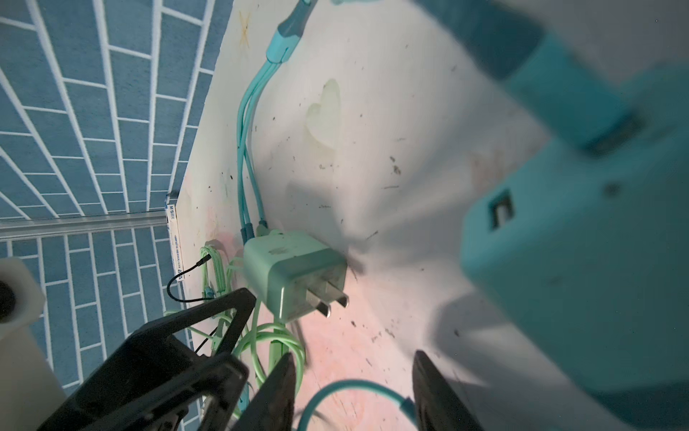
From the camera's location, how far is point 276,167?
18.8 cm

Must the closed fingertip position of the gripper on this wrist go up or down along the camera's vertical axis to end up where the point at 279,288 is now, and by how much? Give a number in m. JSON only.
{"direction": "up", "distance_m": 0.023}

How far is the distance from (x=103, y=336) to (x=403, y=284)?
81.9 cm

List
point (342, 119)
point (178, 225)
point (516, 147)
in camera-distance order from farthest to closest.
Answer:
point (178, 225) → point (342, 119) → point (516, 147)

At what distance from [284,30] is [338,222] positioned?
4.28 inches

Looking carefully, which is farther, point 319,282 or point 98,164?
point 98,164

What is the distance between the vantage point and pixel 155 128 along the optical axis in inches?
14.93

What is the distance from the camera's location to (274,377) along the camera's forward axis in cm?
7.9

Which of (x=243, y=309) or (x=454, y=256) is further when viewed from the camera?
(x=243, y=309)

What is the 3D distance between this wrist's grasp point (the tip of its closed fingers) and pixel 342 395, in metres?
0.080

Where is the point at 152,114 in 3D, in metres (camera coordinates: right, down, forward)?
(-0.289, -0.151, 0.352)

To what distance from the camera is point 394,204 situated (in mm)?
109

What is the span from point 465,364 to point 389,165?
3.16 inches

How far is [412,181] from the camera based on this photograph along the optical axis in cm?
10.1

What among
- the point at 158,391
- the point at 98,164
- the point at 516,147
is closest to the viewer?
the point at 516,147

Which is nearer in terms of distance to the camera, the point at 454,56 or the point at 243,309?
the point at 454,56

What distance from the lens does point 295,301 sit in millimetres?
116

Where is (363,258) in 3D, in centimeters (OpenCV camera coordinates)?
(0.7, 1.6, 12.7)

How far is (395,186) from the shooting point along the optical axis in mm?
107

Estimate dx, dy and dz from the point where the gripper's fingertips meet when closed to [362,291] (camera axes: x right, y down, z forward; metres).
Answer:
(0.007, -0.017, 0.036)

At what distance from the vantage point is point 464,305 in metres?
0.090

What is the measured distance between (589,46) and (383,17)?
7.4cm

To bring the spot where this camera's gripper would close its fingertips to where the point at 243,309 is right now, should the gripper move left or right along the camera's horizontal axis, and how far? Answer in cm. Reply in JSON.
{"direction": "left", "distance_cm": 7.8}

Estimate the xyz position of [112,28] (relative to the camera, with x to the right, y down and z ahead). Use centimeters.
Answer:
(-23.1, -17.9, 23.6)

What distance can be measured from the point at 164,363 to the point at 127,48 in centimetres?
29.9

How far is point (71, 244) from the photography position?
1.945 ft

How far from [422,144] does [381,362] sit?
0.333 feet
